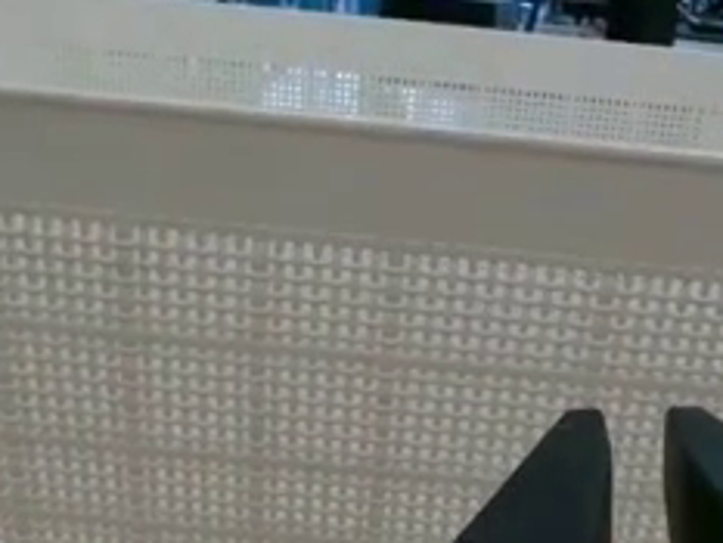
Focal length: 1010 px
Input: Along the viewing direction, how far away is the point at (327, 259) (millimetres)?
Output: About 170 millimetres.
Input: What's the camera depth reading for the point at (85, 26) (millimetres)?
Output: Looks like 467 millimetres.
Input: depth from camera for the point at (169, 240)
(Unit: millimetres)
Output: I'd estimate 175 millimetres.
Input: In three-dimensional space, how far apart are the point at (169, 240) and the point at (547, 401) (millimetres)?
Output: Somewhere around 69 millimetres.
Input: How far away from the viewer does the point at (547, 401) sit (millimetres)?
Output: I'd estimate 170 millimetres.
Input: From the viewpoint of this shot, is the point at (125, 203) under 300 millimetres away?
Output: yes
